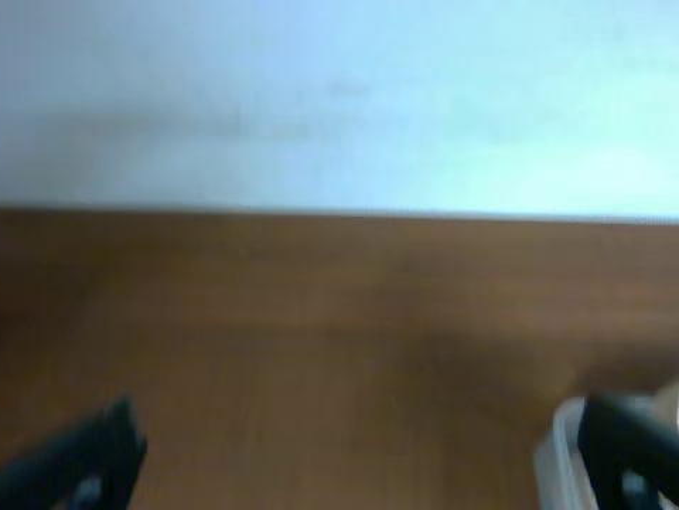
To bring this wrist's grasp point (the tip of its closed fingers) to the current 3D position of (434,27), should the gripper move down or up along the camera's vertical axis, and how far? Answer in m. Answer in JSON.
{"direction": "up", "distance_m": 0.214}

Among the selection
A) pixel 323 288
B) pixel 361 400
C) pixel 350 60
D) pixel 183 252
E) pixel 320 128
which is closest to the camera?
pixel 350 60

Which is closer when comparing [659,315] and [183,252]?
[659,315]

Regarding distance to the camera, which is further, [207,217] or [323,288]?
[207,217]

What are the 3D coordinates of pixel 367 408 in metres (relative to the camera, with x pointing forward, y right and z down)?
(0.417, 0.026, 0.140)

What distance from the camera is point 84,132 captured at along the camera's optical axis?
48.8 cm

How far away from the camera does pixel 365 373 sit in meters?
0.44

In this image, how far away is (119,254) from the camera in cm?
54.1

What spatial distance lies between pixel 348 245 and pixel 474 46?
245 mm

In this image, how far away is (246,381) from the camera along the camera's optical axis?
441 mm

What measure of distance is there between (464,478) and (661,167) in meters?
0.37

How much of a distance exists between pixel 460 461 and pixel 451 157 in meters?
0.29

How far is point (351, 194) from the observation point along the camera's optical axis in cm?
53.0

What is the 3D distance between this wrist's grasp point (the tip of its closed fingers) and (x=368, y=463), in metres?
0.33

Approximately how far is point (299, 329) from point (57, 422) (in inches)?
9.26

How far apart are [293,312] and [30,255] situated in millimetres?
324

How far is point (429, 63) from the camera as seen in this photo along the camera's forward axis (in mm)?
386

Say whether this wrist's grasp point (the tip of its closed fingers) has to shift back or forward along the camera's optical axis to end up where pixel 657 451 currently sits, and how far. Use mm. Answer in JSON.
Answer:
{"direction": "back", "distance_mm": 26}

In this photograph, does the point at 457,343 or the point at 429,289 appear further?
the point at 429,289

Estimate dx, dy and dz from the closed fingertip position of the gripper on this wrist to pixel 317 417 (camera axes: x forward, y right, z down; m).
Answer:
(0.321, -0.024, 0.113)

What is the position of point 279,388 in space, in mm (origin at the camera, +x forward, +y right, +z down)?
(435, -56, 126)

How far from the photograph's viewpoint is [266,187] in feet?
1.75

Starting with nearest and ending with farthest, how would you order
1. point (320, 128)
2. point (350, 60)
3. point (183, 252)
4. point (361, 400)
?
point (350, 60) < point (361, 400) < point (320, 128) < point (183, 252)

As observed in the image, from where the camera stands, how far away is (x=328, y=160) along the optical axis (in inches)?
19.32

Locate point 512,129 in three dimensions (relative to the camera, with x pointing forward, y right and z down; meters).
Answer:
(0.433, 0.167, -0.121)

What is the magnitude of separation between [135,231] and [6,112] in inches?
6.63

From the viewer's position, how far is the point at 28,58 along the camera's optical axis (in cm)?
42.0
